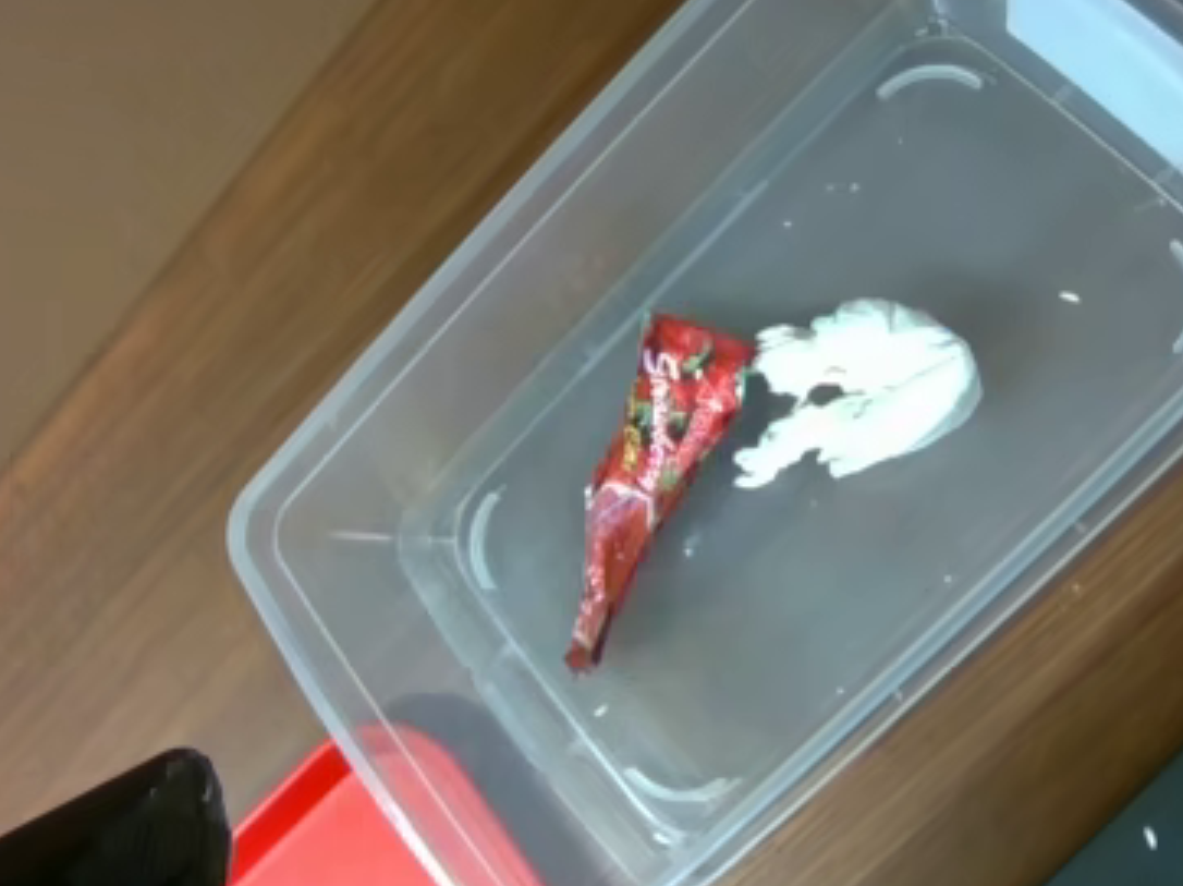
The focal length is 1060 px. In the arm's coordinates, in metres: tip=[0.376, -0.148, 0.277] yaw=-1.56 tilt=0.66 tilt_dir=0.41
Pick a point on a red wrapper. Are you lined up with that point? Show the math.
Red wrapper: pixel (694, 357)
Going straight down, the gripper lands at: (977, 656)
Error right in the image ≈ -0.095 m
Error up in the image ≈ 0.105 m
Image right, in the arm's axes = (cos(yaw), sin(yaw)) = (cos(-1.56), sin(-1.56)) = (0.011, -1.000)
Image up, in the arm's axes = (-sin(yaw), cos(yaw)) = (1.000, 0.011)
Move = error right × image right + error up × image up = -0.095 × (0.011, -1.000) + 0.105 × (1.000, 0.011) = (0.104, 0.096) m
Target = tip + move = (0.376, -0.148) + (0.104, 0.096) = (0.480, -0.052) m
Distance to move = √(0.104² + 0.096²) = 0.142 m
Lined up (within 0.02 m)? 0.142 ≥ 0.02, so no
